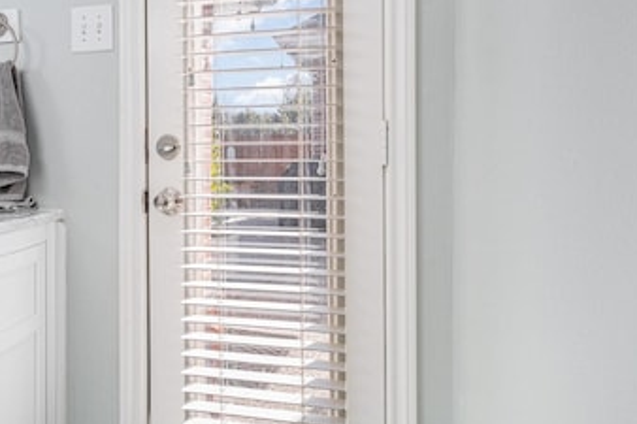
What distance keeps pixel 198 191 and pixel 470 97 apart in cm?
70

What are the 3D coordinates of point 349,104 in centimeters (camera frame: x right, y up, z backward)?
(7, 26, -148)

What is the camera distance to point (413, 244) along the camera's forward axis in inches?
58.0

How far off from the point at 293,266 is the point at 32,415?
0.78 m

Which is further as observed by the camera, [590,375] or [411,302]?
[411,302]

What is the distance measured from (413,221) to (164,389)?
0.79 metres

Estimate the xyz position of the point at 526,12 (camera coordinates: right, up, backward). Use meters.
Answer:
(0.40, 0.40, -1.24)

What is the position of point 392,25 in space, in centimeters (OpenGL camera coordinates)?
(17, 44, -144)

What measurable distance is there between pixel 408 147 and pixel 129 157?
0.72 meters

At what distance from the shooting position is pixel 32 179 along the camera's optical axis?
1.64 metres

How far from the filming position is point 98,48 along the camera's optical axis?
5.15 feet

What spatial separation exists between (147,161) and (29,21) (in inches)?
21.3

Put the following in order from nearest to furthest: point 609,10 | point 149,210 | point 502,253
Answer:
point 609,10
point 502,253
point 149,210

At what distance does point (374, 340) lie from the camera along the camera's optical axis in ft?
4.97

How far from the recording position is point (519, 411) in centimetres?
131

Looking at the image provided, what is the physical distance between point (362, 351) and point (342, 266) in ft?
0.68

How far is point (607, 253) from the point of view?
1118 mm

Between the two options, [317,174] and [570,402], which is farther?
[317,174]

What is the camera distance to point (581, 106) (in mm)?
1144

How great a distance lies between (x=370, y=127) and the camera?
1.47 meters

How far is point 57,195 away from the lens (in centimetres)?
163

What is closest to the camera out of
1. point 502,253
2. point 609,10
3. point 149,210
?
point 609,10

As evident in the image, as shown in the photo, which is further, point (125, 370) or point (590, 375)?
point (125, 370)
